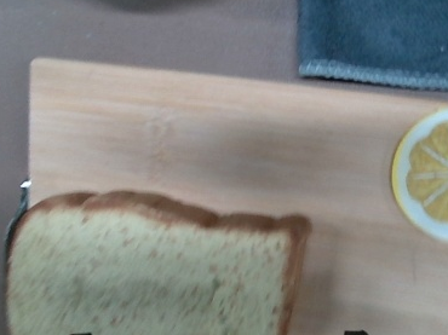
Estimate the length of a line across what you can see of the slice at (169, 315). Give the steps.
Physical span ≈ 14.1 cm
Opposite edges: (7, 291), (287, 334)
Apparent span = √((287 − 7)² + (334 − 291)²) = 283 px
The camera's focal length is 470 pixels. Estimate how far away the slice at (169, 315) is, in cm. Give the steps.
Depth = focal length × physical span / apparent span = 470 × 14.1 / 283 = 23.4 cm
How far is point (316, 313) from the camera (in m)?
0.222
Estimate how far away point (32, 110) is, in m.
0.230
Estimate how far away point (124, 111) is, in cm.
22.2
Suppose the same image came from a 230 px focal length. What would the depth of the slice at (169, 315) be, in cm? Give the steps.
Depth = focal length × physical span / apparent span = 230 × 14.1 / 283 = 11.5 cm
